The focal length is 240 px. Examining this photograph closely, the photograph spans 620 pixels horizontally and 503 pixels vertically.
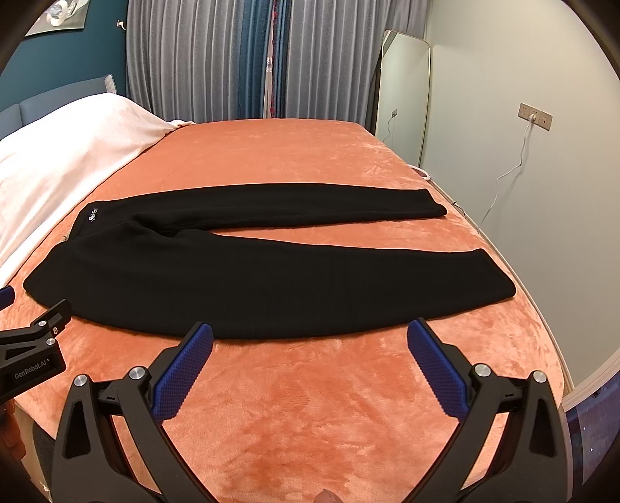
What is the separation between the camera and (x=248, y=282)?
29.8cm

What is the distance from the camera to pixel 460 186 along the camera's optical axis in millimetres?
1494

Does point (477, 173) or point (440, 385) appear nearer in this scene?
point (440, 385)

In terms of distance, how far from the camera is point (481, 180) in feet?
4.073

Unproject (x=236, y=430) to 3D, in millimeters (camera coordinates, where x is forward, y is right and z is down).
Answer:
(159, -63, 153)

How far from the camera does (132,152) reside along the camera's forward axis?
782 mm

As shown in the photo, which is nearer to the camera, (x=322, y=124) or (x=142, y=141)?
(x=142, y=141)

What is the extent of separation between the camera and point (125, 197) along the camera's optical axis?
504 millimetres

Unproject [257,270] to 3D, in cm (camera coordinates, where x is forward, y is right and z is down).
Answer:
(31.5, -6.9, 2.0)

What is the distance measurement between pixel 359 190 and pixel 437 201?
22.5 cm

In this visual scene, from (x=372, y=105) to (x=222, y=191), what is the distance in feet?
6.338

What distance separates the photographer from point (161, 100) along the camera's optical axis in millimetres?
1572

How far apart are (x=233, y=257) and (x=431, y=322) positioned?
0.934ft

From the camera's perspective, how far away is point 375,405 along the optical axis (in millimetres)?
185

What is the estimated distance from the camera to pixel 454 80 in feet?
4.154

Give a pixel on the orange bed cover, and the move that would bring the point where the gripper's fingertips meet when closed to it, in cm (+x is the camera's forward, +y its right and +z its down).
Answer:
(310, 406), offset (5.5, 0.0, 10.1)

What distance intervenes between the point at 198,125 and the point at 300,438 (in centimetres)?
172.7

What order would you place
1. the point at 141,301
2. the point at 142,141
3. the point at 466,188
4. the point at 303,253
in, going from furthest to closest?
the point at 466,188 > the point at 142,141 > the point at 303,253 > the point at 141,301
